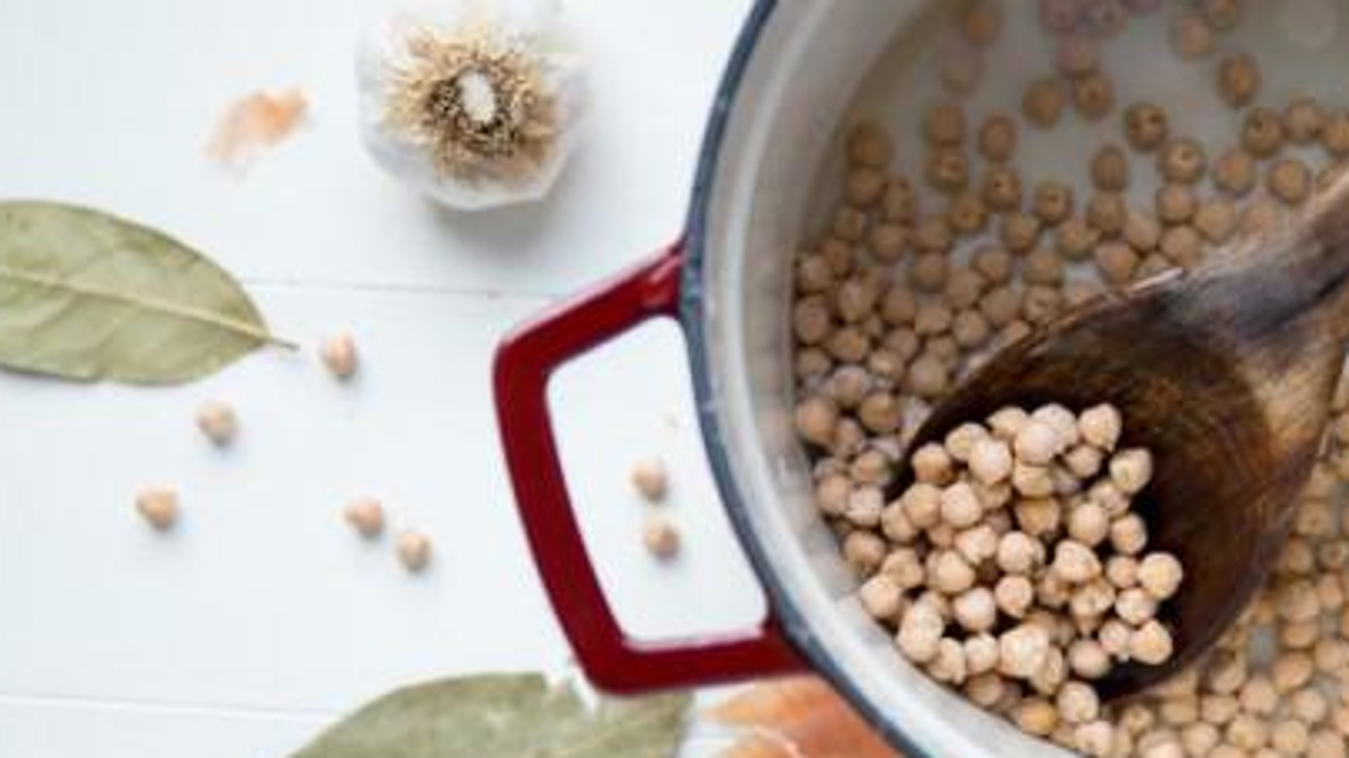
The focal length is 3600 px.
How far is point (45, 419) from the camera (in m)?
0.804
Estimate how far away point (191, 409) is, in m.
0.799
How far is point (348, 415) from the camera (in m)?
0.795
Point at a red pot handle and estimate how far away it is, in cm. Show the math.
Location: (559, 509)
Edges: (552, 308), (656, 686)
Apparent size = √((656 − 552)² + (686 − 308)²) = 392 px
True size ≈ 7.5 cm
Distance = focal length × true size / apparent size = 3600 × 7.5 / 392 = 68.9 cm
